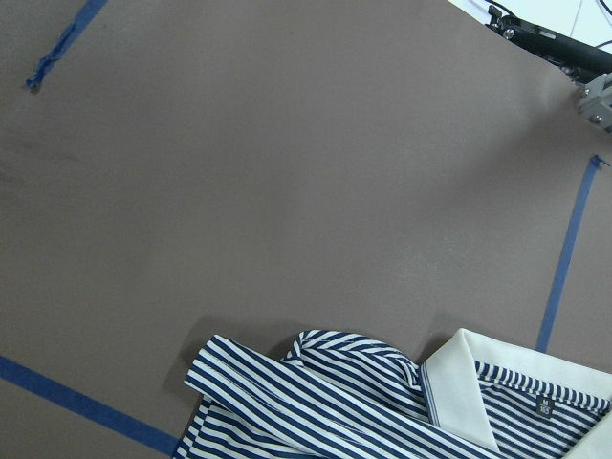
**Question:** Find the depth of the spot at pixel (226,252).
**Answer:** roughly 28.7 centimetres

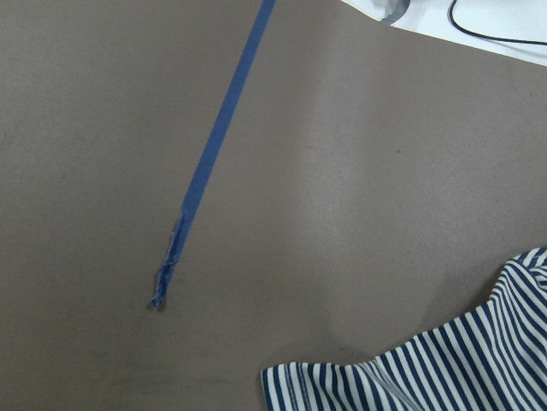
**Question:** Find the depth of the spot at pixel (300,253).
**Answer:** roughly 23.7 centimetres

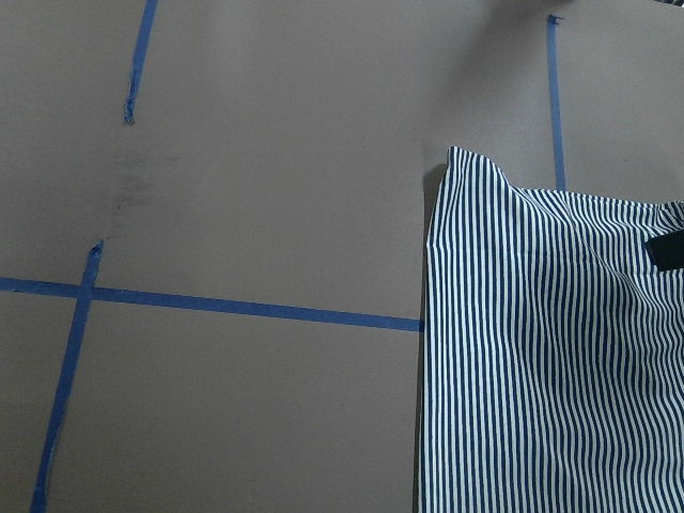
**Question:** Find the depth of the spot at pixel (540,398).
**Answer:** roughly 40.8 centimetres

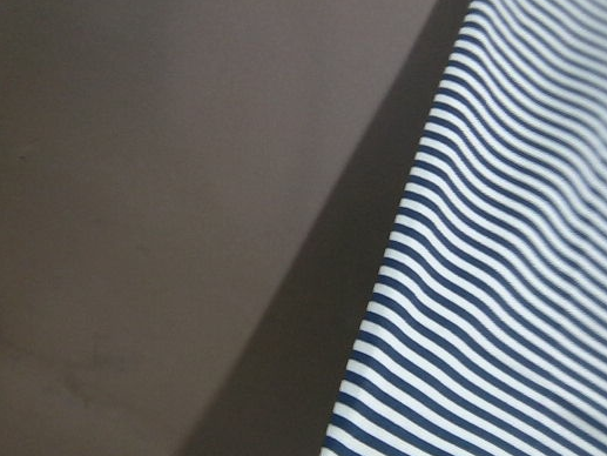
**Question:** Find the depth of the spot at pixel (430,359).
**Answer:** roughly 20.3 centimetres

